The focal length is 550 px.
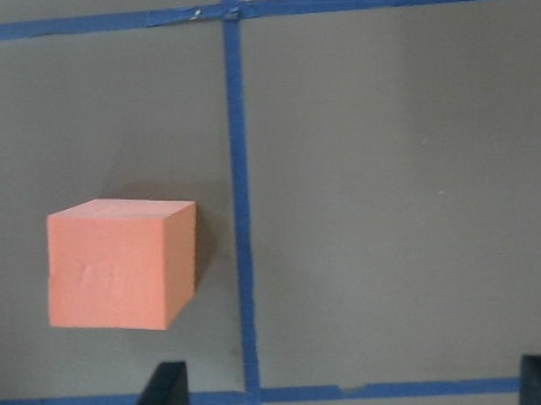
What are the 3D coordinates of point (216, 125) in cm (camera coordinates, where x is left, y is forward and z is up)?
(3.2, 32.9, 4.7)

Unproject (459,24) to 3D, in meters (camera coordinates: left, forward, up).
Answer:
(-0.109, 0.303, 0.103)

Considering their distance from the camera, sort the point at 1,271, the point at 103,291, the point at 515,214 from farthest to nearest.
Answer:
1. the point at 1,271
2. the point at 515,214
3. the point at 103,291

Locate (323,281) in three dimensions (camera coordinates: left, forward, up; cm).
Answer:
(-3.3, 33.6, -4.8)

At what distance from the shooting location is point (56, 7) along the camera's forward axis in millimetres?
330

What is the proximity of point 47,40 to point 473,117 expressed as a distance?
0.848 ft

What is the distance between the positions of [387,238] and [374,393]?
0.10m

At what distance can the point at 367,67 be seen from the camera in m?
0.31

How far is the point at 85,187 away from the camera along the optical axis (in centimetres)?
34.5

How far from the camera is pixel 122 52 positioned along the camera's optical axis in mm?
329

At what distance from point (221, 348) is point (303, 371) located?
0.176 feet

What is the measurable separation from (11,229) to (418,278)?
0.837ft

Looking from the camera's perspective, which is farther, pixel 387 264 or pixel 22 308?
pixel 22 308

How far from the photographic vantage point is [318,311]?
0.34 meters

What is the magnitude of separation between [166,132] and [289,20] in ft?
0.33

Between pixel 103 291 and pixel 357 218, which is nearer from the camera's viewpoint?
pixel 103 291

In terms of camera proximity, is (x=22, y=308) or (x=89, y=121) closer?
(x=89, y=121)

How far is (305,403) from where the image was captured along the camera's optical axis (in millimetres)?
349

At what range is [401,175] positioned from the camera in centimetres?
32.0

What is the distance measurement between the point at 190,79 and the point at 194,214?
0.268ft

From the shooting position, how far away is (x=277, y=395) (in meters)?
0.35

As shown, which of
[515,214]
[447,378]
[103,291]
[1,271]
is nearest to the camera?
[103,291]

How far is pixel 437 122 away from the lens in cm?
31.3
